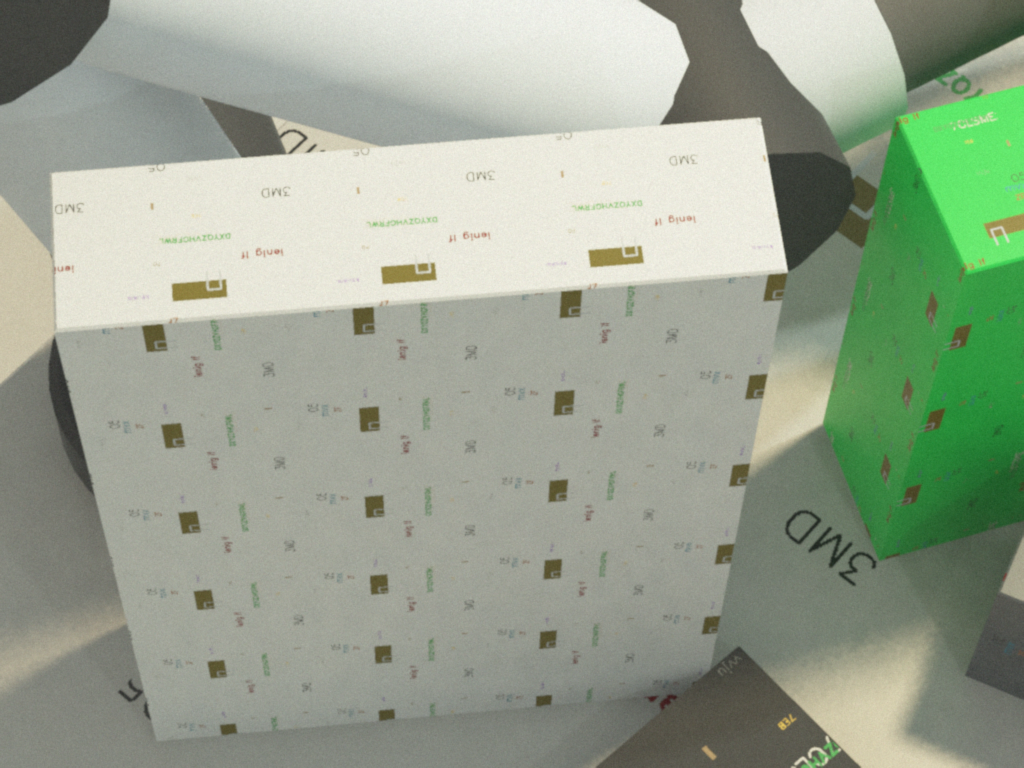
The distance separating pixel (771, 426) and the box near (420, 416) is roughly 0.284 metres.
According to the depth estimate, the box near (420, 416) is 0.808 metres from the camera.
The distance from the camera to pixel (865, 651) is 1.020 metres.
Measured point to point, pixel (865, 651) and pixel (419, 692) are 0.164 metres apart.
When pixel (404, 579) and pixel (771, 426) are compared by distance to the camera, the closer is pixel (404, 579).
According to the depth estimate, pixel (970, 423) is 0.956 metres from the camera.
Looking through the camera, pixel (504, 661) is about 0.969 metres away.
